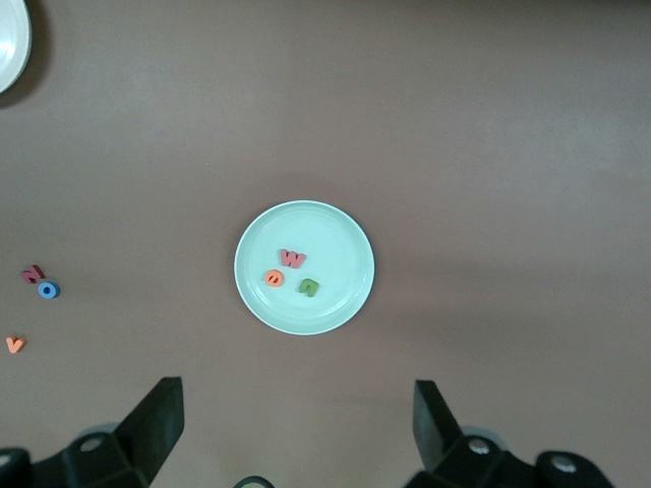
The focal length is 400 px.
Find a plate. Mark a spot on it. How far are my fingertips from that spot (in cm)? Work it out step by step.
Where the fingertips would meet: at (302, 388), depth: about 16.4 cm
Plate: at (317, 294), depth: about 59.2 cm
Ahead = object depth - fingertip depth = 59.2 - 16.4 = 42.8 cm
Right of the fingertips: about -0.4 cm
Down from the fingertips: about 1.3 cm
Total distance = sqrt(ahead^2 + right^2 + down^2) = sqrt(42.8^2 + (-0.4)^2 + 1.3^2) = 42.8 cm
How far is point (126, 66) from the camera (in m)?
0.53
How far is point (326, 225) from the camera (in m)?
0.57
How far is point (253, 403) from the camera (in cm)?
63.0
